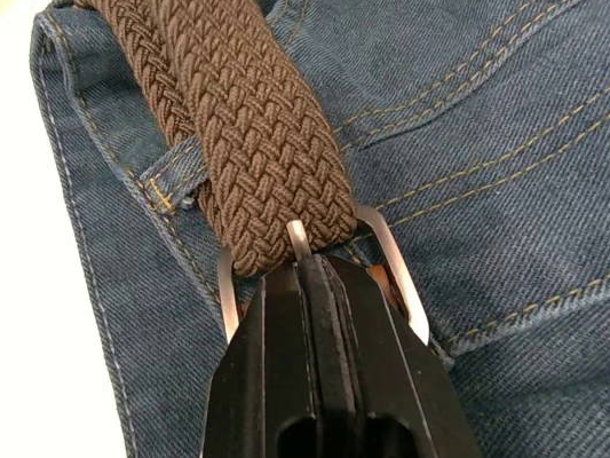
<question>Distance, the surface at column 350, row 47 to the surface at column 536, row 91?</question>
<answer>5.6 centimetres.</answer>
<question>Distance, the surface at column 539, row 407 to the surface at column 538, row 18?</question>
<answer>9.4 centimetres.</answer>
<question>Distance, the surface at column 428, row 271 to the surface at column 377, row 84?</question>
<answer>5.9 centimetres.</answer>
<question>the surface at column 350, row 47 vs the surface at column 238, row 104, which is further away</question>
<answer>The surface at column 350, row 47.</answer>
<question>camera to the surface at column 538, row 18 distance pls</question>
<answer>11.7 centimetres.</answer>
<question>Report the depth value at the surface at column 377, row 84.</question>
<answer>13.1 centimetres.</answer>
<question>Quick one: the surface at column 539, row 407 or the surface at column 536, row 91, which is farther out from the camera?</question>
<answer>The surface at column 536, row 91.</answer>
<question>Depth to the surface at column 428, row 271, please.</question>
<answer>10.2 centimetres.</answer>
